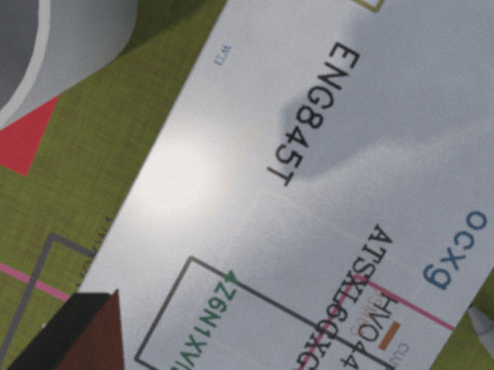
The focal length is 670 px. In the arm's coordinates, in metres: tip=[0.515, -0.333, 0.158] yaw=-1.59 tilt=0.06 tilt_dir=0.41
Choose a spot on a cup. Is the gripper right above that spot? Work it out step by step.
Cup: at (70, 1)
Where the gripper would land: (336, 214)
Error right in the image ≈ -0.074 m
Error up in the image ≈ 0.072 m
Image right, in the arm's axes = (cos(yaw), sin(yaw)) = (cos(-1.59), sin(-1.59)) = (-0.019, -1.000)
Image up, in the arm's axes = (-sin(yaw), cos(yaw)) = (1.000, -0.019)
Move = error right * image right + error up * image up = -0.074 * (-0.019, -1.000) + 0.072 * (1.000, -0.019) = (0.073, 0.073) m
Target = tip + move = (0.515, -0.333) + (0.073, 0.073) = (0.588, -0.260) m
Distance to move = sqrt(0.073^2 + 0.073^2) = 0.103 m
Lined up (within 0.02 m)? 0.103 >= 0.02, so no
